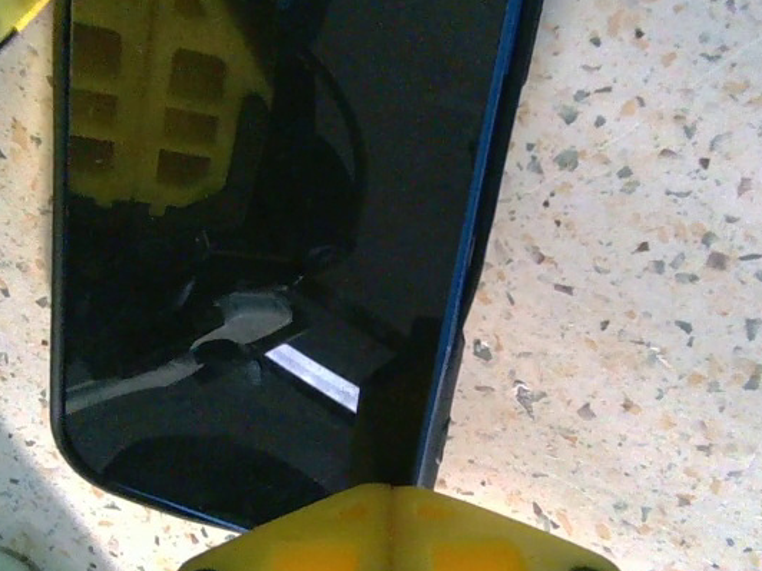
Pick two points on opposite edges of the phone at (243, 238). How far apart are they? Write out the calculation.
Real size ≈ 8.0 cm
Opposite edges: (54, 236), (485, 241)
Size in the image = √((485 - 54)² + (241 - 236)²) = 431 px
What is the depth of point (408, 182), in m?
0.091
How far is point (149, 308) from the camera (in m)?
0.105
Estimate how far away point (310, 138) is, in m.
0.092
